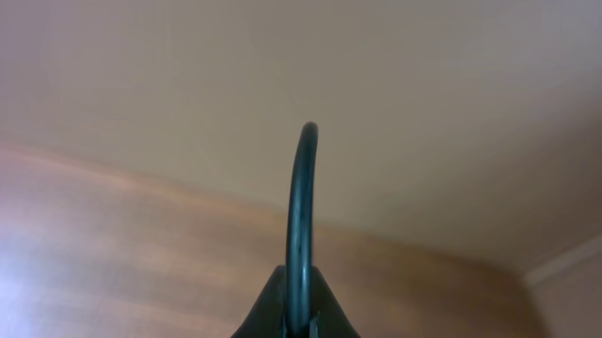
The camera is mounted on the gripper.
Find out if pixel (x=73, y=202) is farther than 0.3 m from the camera Yes.
Guess how far pixel (x=354, y=251) is from the lens. Give it in m. Roughly is fine. 0.64
Say whether pixel (x=429, y=210) sits closer to the lens than pixel (x=49, y=80) does. No.
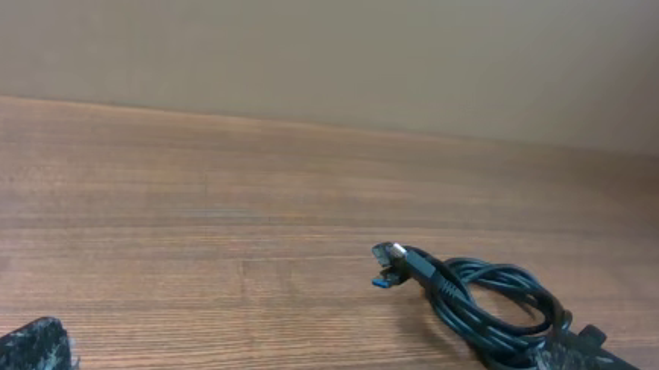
Find out if pixel (x=321, y=279) is farther than 0.2 m from the camera Yes.
Guess how far pixel (x=602, y=266) is from the lens. Give it in m. Roughly is fine. 0.50
Say whether pixel (x=240, y=47) sits closer to the lens than pixel (x=392, y=367) does. No.
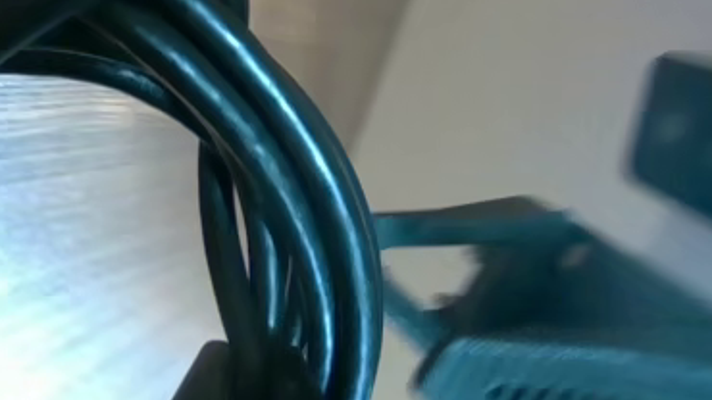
Find out if pixel (x=657, y=372) is farther than 0.2 m from the camera No.
Guess how far pixel (x=455, y=381) is from the lens. Give it in m. Roughly is fine. 0.13
Say whether pixel (x=580, y=187) sits closer to the lens than pixel (x=101, y=299) does. No.
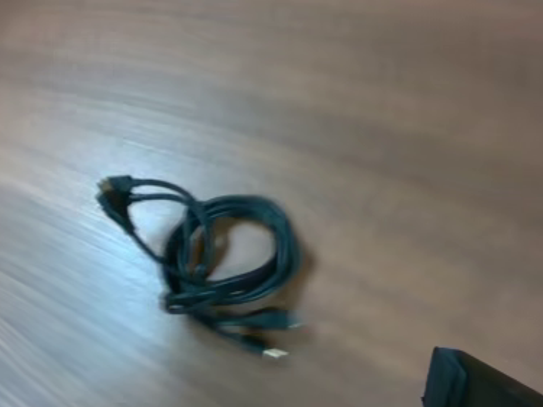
Find out if pixel (x=445, y=35) is farther than 1 m from the camera No.
Guess how far pixel (x=301, y=232) is from the lens. Give it in m. Roughly is fine. 0.42
Say whether pixel (x=341, y=168) sits closer to the lens than pixel (x=265, y=26) does. Yes.
